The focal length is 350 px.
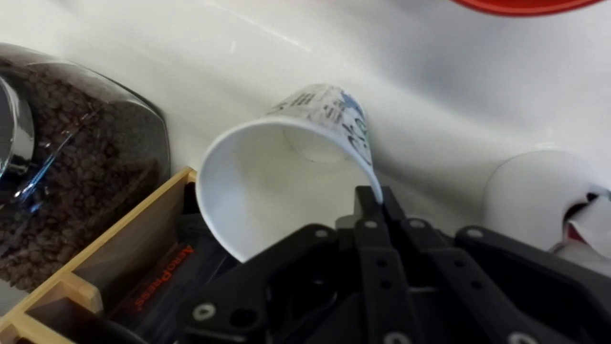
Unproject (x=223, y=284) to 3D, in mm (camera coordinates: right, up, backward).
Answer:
(-23, -30, -94)

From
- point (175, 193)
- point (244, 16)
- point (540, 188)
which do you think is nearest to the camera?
point (540, 188)

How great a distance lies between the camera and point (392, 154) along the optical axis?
0.280 m

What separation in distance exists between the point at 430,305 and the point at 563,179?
0.165 m

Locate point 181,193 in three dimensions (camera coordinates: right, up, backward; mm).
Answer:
(-125, -20, -344)

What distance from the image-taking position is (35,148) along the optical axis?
0.775 feet

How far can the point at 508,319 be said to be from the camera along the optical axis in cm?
7.4

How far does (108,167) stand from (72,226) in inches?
2.01

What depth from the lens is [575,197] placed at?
0.185 metres

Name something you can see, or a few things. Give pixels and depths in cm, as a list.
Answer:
- coffee-bean jar (81, 181): 26.4 cm

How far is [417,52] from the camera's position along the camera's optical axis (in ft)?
0.771

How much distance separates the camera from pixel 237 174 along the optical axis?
0.641ft

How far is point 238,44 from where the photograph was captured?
11.10 inches

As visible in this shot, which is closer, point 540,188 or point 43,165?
point 540,188

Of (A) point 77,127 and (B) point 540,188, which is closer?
(B) point 540,188

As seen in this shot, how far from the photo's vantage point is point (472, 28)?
0.708 ft

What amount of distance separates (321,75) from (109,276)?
0.230 meters

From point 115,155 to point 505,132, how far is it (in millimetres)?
295
